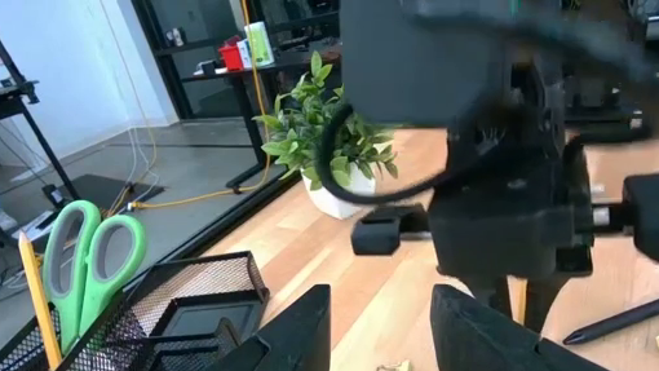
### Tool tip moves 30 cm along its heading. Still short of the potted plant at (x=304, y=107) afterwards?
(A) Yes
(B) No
(A)

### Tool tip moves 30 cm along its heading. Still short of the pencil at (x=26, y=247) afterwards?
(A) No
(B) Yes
(A)

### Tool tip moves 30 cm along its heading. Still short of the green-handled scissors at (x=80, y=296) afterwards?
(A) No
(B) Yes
(A)

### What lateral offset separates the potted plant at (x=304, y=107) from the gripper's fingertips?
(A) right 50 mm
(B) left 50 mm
(B)

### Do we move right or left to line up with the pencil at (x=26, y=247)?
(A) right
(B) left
(B)

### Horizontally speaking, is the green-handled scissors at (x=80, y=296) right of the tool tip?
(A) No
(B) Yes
(A)

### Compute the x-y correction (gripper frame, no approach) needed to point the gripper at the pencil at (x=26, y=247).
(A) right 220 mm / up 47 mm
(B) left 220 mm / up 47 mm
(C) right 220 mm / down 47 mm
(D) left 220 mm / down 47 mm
(D)

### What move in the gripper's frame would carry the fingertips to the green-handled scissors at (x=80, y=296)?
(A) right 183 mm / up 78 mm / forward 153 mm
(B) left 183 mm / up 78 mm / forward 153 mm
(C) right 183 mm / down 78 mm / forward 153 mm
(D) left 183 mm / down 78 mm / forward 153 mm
(D)

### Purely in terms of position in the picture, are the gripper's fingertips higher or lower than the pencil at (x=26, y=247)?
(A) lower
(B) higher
(A)

